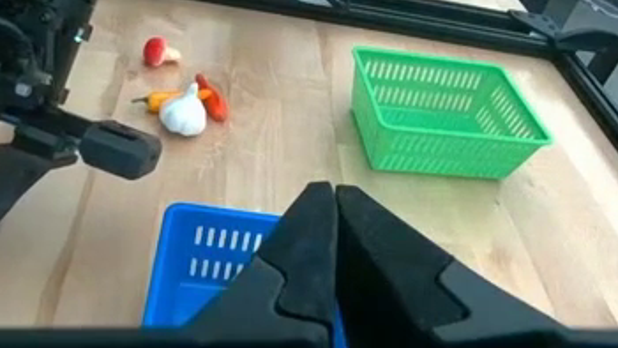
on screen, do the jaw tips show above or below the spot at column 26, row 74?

Below.

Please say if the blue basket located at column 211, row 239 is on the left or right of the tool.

Left.

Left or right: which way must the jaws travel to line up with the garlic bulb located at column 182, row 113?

Left.

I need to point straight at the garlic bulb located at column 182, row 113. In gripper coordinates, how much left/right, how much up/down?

Left 8.8 cm; down 10.3 cm.

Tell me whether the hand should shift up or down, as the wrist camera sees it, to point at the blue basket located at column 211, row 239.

Down.

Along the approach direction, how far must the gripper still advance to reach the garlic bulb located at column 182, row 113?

32.0 cm.

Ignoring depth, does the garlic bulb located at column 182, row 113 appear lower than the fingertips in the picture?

No.

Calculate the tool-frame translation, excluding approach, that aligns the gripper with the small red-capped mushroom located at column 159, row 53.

Left 11.9 cm; down 7.7 cm.

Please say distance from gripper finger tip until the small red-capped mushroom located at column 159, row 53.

42.4 cm.

